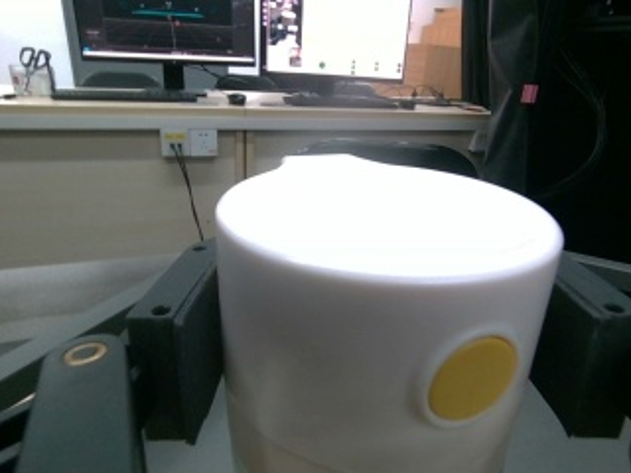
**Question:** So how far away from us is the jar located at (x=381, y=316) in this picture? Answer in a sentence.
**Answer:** The jar located at (x=381, y=316) has a depth from the camera of 0.06 meters.

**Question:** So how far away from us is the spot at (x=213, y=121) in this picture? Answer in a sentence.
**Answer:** The spot at (x=213, y=121) has a depth from the camera of 1.36 meters.

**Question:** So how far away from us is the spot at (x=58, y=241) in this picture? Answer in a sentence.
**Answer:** The spot at (x=58, y=241) has a depth from the camera of 1.36 meters.

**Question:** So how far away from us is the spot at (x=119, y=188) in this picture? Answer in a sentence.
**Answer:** The spot at (x=119, y=188) has a depth from the camera of 1.35 meters.

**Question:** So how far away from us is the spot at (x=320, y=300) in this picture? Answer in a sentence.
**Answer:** The spot at (x=320, y=300) has a depth from the camera of 0.06 meters.

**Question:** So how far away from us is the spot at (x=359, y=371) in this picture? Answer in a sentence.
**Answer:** The spot at (x=359, y=371) has a depth from the camera of 0.06 meters.

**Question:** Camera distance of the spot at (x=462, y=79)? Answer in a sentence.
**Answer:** The image puts the spot at (x=462, y=79) at a depth of 1.92 meters.

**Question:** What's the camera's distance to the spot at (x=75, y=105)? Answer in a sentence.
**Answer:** From the viewpoint of this photo, the spot at (x=75, y=105) is 1.25 meters away.

